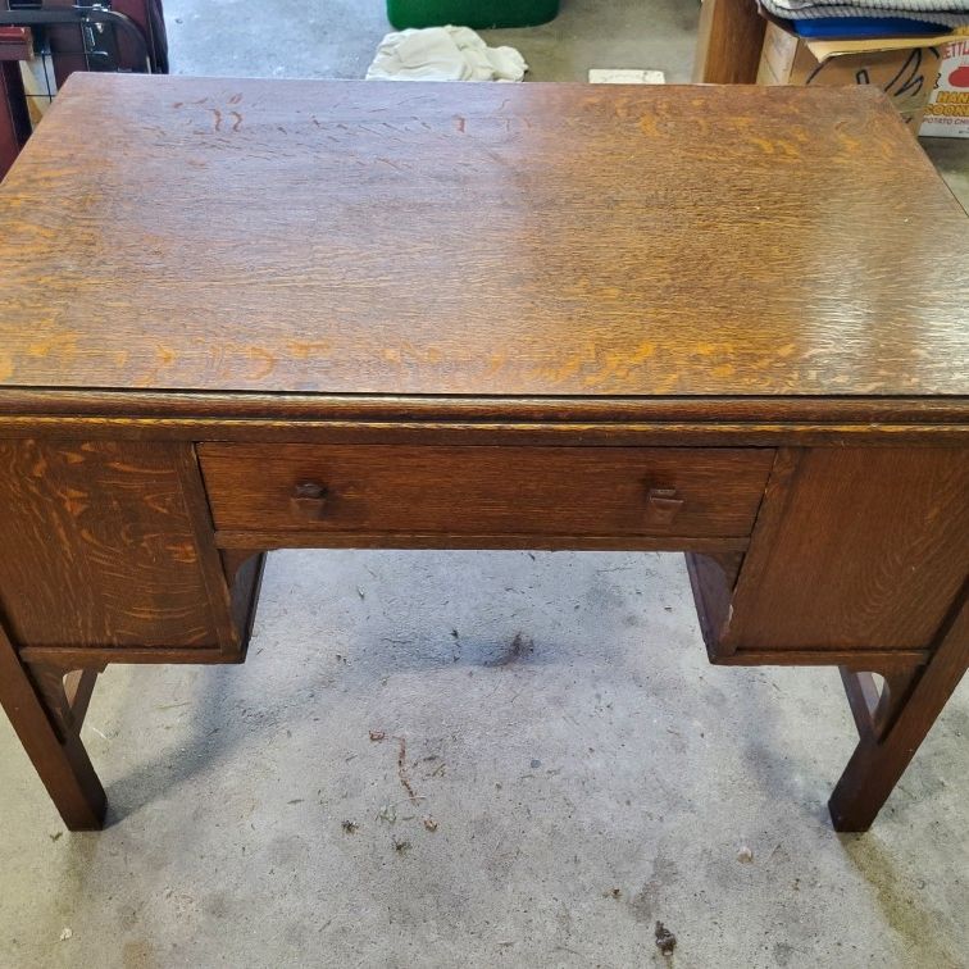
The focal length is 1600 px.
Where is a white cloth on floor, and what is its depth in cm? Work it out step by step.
Position in the image: (444, 58)
Endpoints: (377, 55), (527, 64)
Apparent size = √((527 − 377)² + (64 − 55)²) = 150 px
Real size ≈ 32.5 cm
Distance = focal length × real size ÷ apparent size = 1600 × 32.5 ÷ 150 = 346.7 cm
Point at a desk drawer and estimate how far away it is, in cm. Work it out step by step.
Position in the image: (483, 490)
Endpoints: (207, 486), (760, 490)
Apparent size = √((760 − 207)² + (490 − 486)²) = 553 px
Real size ≈ 63.0 cm
Distance = focal length × real size ÷ apparent size = 1600 × 63.0 ÷ 553 = 182.3 cm
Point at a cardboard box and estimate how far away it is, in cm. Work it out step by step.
Position in the image: (858, 64)
Endpoints: (763, 54), (937, 74)
Apparent size = √((937 − 763)² + (74 − 54)²) = 175 px
Real size ≈ 30.8 cm
Distance = focal length × real size ÷ apparent size = 1600 × 30.8 ÷ 175 = 281.6 cm
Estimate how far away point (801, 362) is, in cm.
178.7
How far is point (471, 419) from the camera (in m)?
1.755
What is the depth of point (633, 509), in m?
1.837
